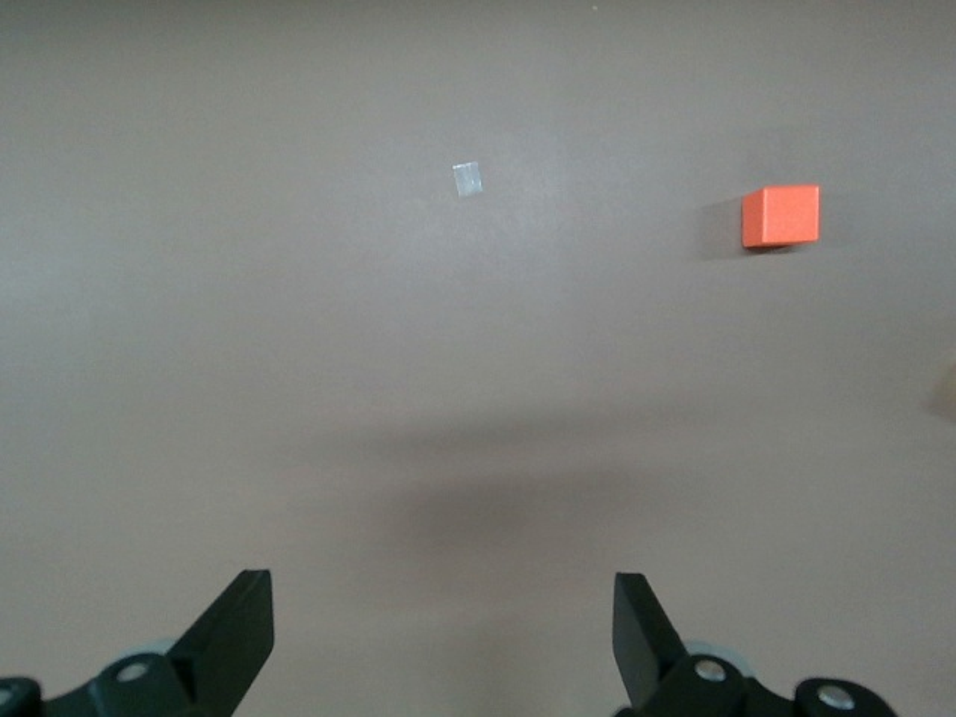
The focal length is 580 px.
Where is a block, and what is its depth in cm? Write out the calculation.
Position in the image: (781, 215)
Edges: (781, 185), (781, 245)
Size in the image = 245 - 185 = 60 px
Physical size ≈ 5.3 cm
Distance from the camera = focal length × physical size / size in the image = 580 × 5.3 / 60 = 51.2 cm
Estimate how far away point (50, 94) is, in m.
0.569
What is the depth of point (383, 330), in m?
0.585
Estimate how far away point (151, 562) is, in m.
0.627
